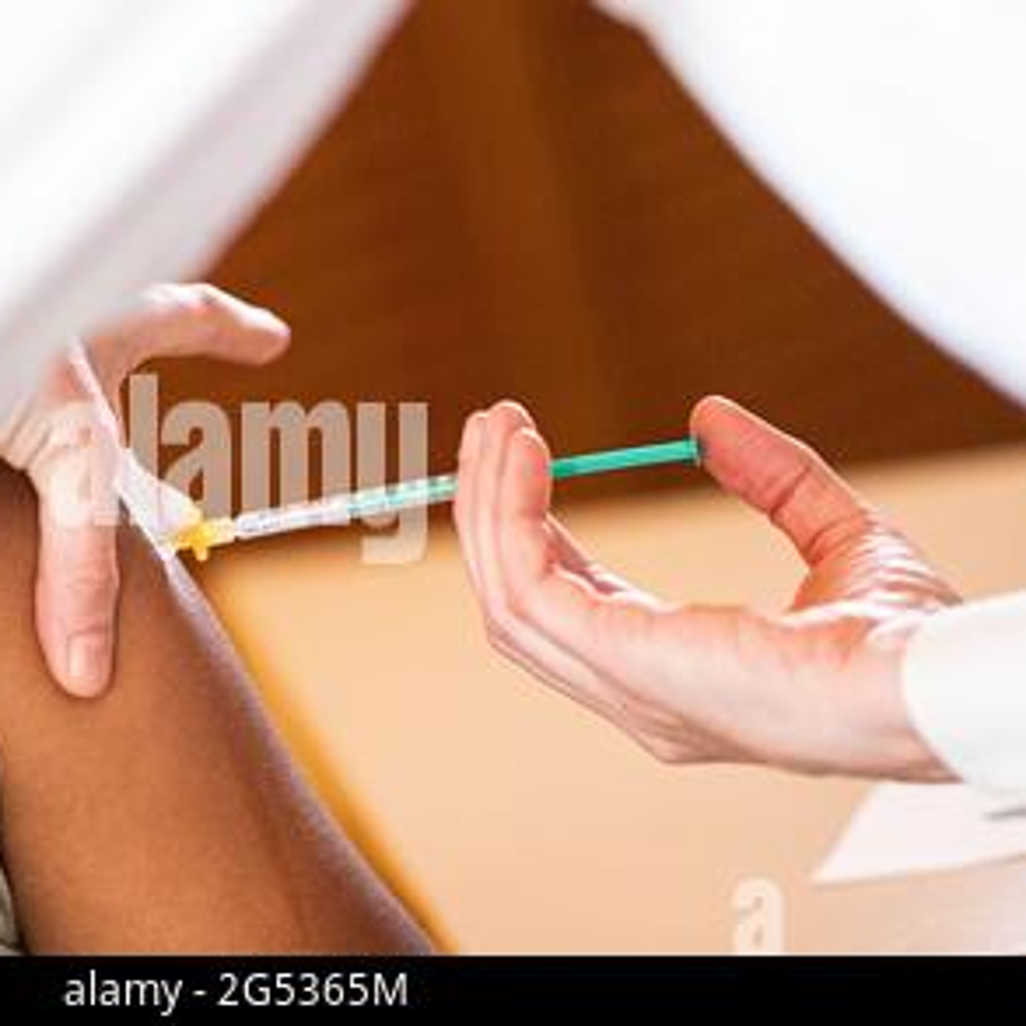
the syringe near x=404, y=502 z-depth:
126.3 centimeters
pixel x=197, y=845 z-depth:
116.2 centimeters
pixel x=57, y=488 z-depth:
117.8 centimeters
pixel x=103, y=180 z-depth:
85.4 centimeters
